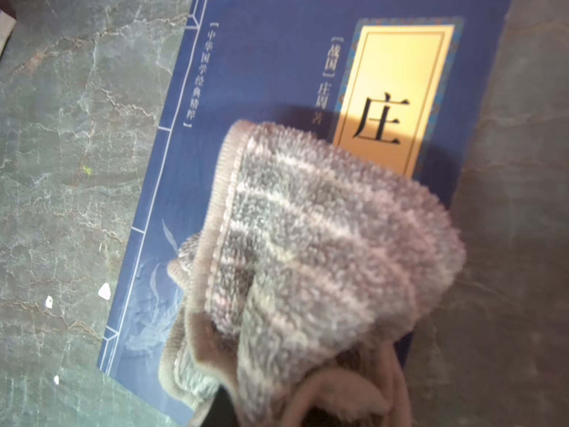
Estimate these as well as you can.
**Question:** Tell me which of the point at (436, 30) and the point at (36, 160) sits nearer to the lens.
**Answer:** the point at (436, 30)

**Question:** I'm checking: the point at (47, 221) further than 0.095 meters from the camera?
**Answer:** yes

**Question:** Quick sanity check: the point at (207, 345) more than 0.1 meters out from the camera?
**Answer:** no

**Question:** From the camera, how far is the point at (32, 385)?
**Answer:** about 0.150 meters

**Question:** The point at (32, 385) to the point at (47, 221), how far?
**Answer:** about 0.099 meters

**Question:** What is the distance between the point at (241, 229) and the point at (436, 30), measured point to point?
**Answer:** about 0.096 meters

